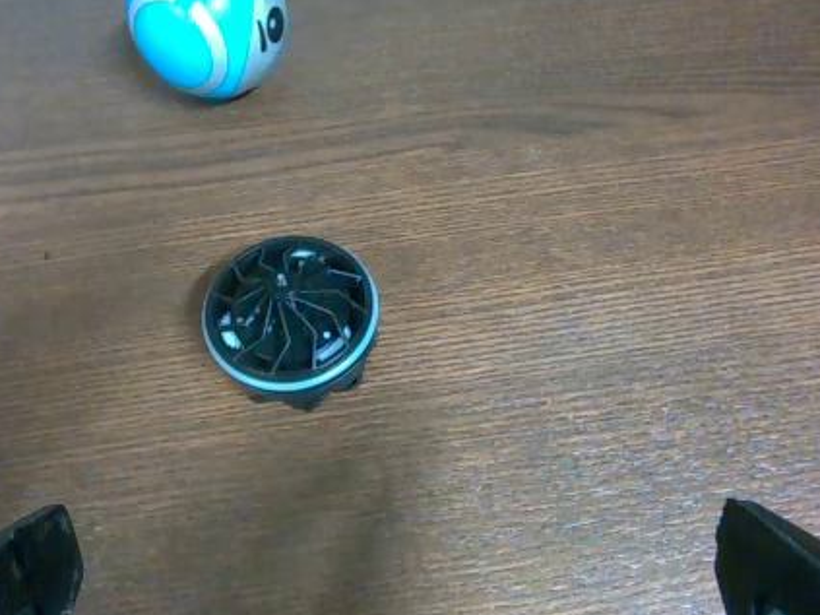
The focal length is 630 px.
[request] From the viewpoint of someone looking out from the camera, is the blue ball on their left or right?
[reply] left
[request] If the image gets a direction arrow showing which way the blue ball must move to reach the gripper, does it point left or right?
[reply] right
